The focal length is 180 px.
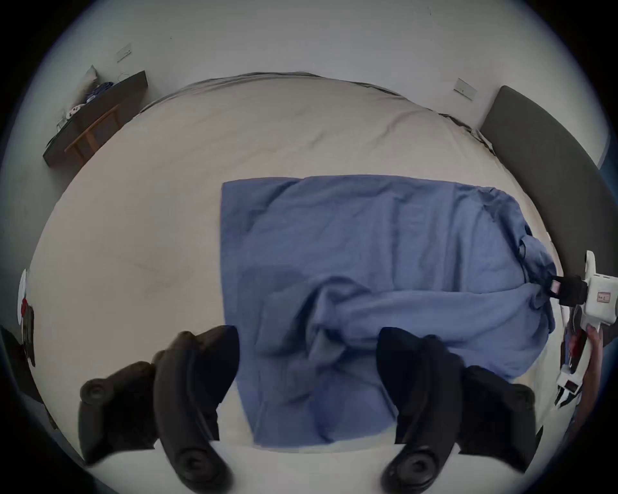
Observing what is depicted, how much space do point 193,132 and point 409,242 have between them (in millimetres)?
447

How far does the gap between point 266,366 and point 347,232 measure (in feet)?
0.48

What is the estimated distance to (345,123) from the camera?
13.37 inches

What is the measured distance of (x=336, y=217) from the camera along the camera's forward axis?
19.7 centimetres

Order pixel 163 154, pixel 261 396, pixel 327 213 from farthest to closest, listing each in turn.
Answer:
pixel 163 154
pixel 327 213
pixel 261 396

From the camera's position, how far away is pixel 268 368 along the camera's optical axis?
0.12 metres

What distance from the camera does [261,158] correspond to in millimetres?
242

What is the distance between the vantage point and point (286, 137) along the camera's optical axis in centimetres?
27.9

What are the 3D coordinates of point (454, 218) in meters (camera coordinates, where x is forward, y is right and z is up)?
(0.226, 0.228, 0.046)

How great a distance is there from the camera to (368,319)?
0.456 feet

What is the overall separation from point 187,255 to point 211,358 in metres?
0.13

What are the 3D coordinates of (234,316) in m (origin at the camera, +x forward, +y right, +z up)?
(0.137, -0.062, -0.057)

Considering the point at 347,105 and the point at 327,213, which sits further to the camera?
the point at 347,105

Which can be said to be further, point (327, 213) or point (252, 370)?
point (327, 213)

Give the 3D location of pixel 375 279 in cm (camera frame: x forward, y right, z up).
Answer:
(16.3, 6.2, -3.0)

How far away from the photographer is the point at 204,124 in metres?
0.30

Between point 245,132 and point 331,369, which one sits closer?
point 331,369

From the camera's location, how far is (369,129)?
33.9cm

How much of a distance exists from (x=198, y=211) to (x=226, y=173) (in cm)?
7.1

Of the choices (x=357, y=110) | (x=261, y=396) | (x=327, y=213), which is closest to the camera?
(x=261, y=396)

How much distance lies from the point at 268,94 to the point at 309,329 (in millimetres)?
628

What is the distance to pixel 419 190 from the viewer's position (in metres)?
0.24

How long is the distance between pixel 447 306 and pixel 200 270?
9.69 inches
